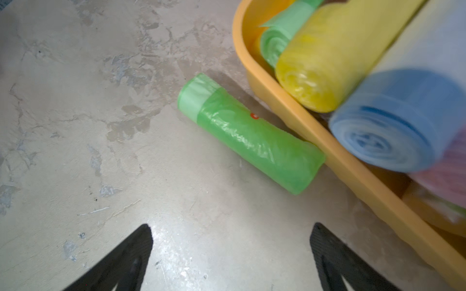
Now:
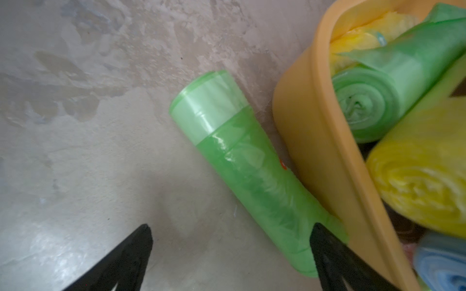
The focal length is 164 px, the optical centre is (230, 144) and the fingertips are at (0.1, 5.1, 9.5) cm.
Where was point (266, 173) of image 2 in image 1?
[238, 124]
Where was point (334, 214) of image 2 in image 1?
[307, 141]
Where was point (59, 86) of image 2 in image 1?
[132, 119]
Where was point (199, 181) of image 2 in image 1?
[211, 149]
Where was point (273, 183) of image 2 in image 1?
[244, 129]
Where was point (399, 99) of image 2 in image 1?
[287, 37]
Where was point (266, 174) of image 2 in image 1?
[238, 125]
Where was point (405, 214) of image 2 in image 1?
[312, 108]
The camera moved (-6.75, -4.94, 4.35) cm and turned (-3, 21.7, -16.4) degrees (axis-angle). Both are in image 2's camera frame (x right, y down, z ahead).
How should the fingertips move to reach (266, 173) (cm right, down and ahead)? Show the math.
In image 1: (238, 124)
Lens distortion: small
Corrected for the turn = (238, 124) rotated by (3, -21.7, 16.4) degrees = (182, 108)
Parallax in x = 182 - 266 = -84 px
Pixels from centre = 182 - 230 = -48 px
Depth = (focal length * move right - pixels from centre * move ahead) / parallax = (164 * (-6.75) - (-48) * 4.35) / (-84) = (-1107 - (-208.8)) / (-84) = -898.2 / (-84) = 10.7 cm
Right of the camera = (x - centre x) * depth / focal length = (266 - 230) * 10.7 / 164 = 2.3 cm
Down from the camera = (y - centre y) * depth / focal length = (173 - 144) * 10.7 / 164 = 1.9 cm
From the fingertips = (right, down, depth) - fingertips = (2.3, 1.9, 10.7) - (0.1, 5.1, 9.5) = (2.2, -3.2, 1.2) cm
Between the fingers? no
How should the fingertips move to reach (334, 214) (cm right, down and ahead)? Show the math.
In image 1: (307, 141)
Lens distortion: small
Corrected for the turn = (307, 141) rotated by (3, -21.7, 16.4) degrees = (240, 145)
Parallax in x = 240 - 334 = -94 px
Pixels from centre = 240 - 230 = 10 px
Depth = (focal length * move right - pixels from centre * move ahead) / parallax = (164 * (-6.75) - 10 * 4.35) / (-94) = (-1107 - 43.5) / (-94) = -1150.5 / (-94) = 12.2 cm
Right of the camera: about 7.8 cm
Down from the camera: about 4.9 cm
From the fingertips = (right, down, depth) - fingertips = (7.8, 4.9, 12.2) - (0.1, 5.1, 9.5) = (7.7, -0.2, 2.7) cm
Between the fingers? no
